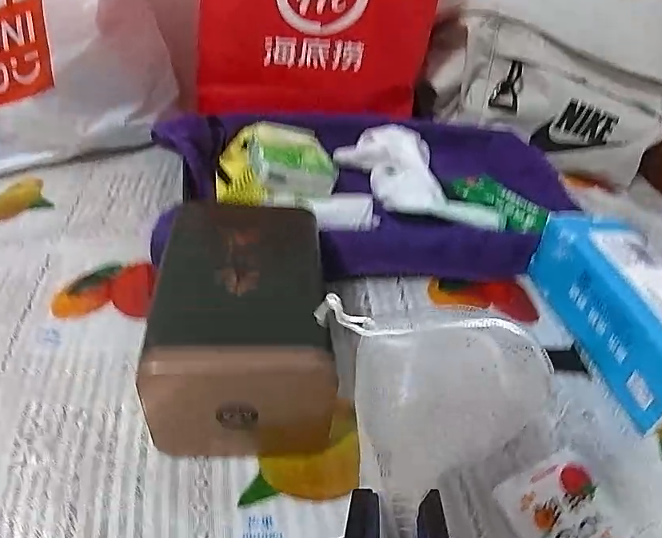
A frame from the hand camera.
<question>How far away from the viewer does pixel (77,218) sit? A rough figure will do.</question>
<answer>about 14 inches</answer>
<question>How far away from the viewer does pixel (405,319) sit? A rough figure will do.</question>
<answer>about 12 inches</answer>
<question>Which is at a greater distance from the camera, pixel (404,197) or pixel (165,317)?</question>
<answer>pixel (404,197)</answer>
